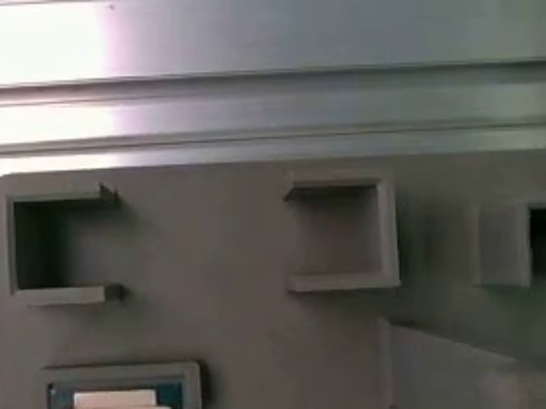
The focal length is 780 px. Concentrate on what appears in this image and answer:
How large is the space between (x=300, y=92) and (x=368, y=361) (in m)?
0.10

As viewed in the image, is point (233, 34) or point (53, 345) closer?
point (53, 345)

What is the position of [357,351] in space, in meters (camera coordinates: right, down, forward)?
(0.031, 0.054, 0.285)

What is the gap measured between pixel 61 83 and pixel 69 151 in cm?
2.6

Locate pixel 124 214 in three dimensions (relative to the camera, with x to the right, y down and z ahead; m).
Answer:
(-0.055, 0.004, 0.283)

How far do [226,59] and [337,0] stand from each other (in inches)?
1.89

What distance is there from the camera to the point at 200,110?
295 mm

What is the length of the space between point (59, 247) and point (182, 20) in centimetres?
9.7

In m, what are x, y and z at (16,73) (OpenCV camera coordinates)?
(-0.096, -0.049, 0.290)

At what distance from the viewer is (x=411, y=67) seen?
0.30 meters

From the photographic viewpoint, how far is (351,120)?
299 mm

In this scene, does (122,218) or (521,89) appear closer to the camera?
(122,218)

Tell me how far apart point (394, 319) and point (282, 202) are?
60mm

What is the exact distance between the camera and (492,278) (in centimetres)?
27.7

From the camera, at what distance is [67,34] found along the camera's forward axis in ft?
0.96

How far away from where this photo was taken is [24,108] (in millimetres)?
290

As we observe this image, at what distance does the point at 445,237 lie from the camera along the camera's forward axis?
291 mm

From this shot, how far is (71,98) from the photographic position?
292 millimetres

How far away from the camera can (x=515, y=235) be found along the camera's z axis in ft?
0.83

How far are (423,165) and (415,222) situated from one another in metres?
0.02
